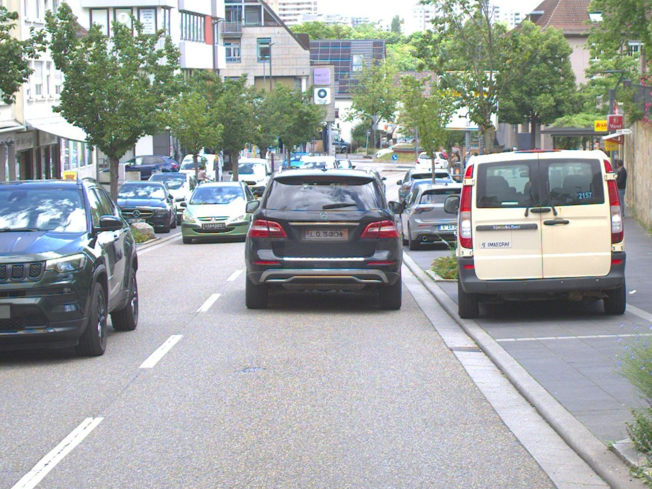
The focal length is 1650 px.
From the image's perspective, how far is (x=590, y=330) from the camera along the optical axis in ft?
55.4

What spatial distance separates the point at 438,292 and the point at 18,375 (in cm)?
1016

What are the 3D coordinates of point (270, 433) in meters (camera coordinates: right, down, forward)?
(-0.36, 1.19, 10.55)

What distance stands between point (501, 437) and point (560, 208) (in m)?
7.65

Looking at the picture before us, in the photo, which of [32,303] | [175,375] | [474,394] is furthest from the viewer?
[32,303]

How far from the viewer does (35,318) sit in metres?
14.7

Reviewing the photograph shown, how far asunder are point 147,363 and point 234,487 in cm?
597

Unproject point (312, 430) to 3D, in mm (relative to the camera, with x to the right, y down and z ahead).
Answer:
(-83, 1180, 10592)

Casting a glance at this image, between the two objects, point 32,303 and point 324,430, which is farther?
point 32,303

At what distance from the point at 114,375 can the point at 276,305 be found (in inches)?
256

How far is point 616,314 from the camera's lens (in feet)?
61.5

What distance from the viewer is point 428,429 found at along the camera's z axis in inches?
420

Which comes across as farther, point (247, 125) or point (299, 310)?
point (247, 125)

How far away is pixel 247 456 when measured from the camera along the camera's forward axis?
9.44 meters

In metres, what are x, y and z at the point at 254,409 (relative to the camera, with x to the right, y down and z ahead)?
(-0.50, 1.13, 11.45)

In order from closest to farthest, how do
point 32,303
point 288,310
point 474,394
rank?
point 474,394 < point 32,303 < point 288,310

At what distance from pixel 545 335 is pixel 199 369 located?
4.27 metres

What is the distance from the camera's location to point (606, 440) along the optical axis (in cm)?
1009

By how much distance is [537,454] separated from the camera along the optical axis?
381 inches

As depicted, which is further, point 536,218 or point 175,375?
point 536,218

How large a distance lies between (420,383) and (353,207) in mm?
6359

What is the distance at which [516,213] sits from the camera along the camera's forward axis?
1786 cm

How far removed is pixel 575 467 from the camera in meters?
9.31
